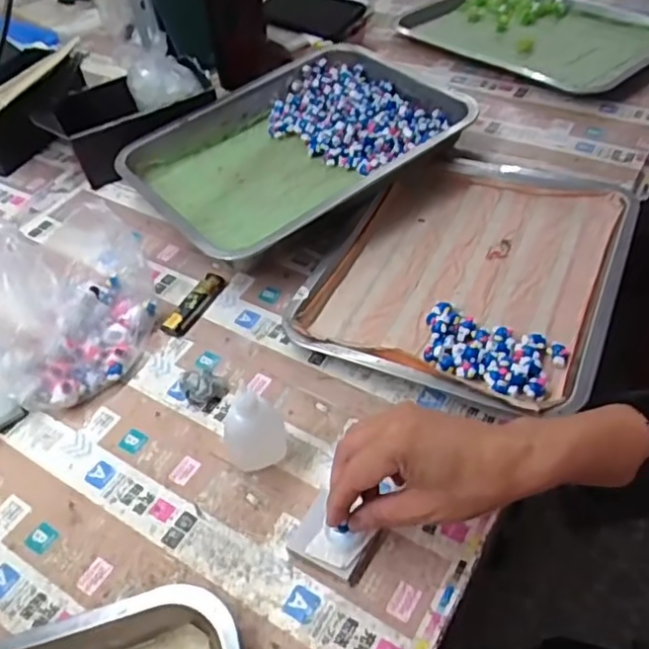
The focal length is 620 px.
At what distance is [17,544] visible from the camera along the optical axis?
1.461ft

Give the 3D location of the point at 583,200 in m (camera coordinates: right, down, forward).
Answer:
(0.256, -0.123, 0.621)

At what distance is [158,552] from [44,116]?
1.680 feet

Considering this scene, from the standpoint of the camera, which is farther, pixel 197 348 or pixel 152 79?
pixel 152 79

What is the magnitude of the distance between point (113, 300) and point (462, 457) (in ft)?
1.215

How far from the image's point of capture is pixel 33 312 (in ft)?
1.725

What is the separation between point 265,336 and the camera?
56.7 cm

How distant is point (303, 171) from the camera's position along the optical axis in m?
0.685

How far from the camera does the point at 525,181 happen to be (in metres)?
0.633

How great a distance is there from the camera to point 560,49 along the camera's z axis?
76.7 centimetres

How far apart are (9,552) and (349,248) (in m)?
0.393

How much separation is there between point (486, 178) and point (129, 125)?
1.291ft

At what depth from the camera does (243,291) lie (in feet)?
1.985

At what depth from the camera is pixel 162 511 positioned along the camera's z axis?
455mm

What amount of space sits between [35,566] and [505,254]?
473 millimetres

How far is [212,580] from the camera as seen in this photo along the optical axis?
1.371 feet

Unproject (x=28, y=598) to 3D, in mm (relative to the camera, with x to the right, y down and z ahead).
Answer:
(-200, 184, 416)

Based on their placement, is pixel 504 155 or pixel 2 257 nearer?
pixel 2 257

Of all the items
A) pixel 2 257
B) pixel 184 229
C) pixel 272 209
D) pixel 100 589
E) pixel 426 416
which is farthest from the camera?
pixel 272 209

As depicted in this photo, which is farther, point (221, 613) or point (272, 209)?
point (272, 209)

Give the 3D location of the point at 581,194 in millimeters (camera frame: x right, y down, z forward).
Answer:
(254, -129, 621)

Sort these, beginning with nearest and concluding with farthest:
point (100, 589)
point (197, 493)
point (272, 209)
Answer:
point (100, 589), point (197, 493), point (272, 209)

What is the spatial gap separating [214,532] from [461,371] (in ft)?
0.751
